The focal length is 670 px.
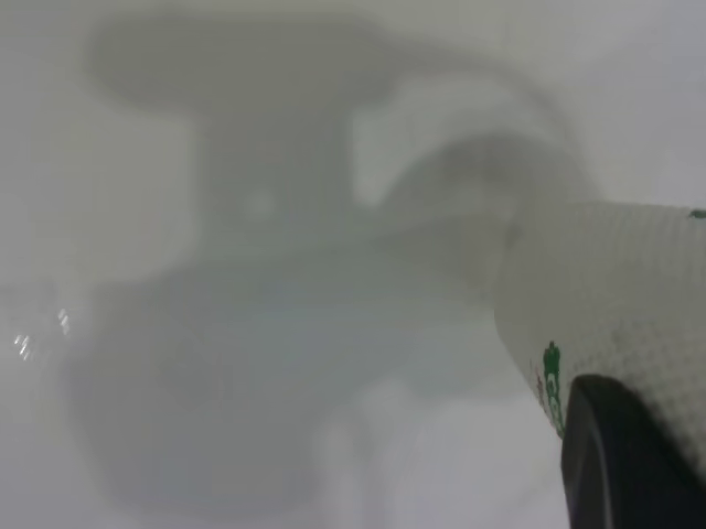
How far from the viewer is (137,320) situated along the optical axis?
240 millimetres

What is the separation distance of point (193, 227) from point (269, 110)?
4.8cm

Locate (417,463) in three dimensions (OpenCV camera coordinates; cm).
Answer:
(2.2, 7.5, 26.5)

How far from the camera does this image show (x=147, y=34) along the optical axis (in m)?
0.223

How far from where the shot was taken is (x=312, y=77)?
0.233 meters

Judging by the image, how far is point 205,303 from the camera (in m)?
0.242

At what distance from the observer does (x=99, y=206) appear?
0.757 ft

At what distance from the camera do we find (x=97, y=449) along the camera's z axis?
0.246 m

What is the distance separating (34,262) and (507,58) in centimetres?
17.8

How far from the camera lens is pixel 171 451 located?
25.0 cm

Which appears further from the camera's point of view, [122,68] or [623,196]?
[623,196]

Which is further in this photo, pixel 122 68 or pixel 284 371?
pixel 284 371

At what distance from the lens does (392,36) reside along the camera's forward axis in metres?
0.234

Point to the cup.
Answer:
[617,299]

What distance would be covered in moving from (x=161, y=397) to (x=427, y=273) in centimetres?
10.7

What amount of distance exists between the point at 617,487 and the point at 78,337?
0.646 feet

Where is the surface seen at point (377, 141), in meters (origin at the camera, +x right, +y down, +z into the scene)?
(0.006, -0.046, 0.239)

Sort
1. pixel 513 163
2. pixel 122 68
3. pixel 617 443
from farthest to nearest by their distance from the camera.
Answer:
pixel 513 163, pixel 122 68, pixel 617 443
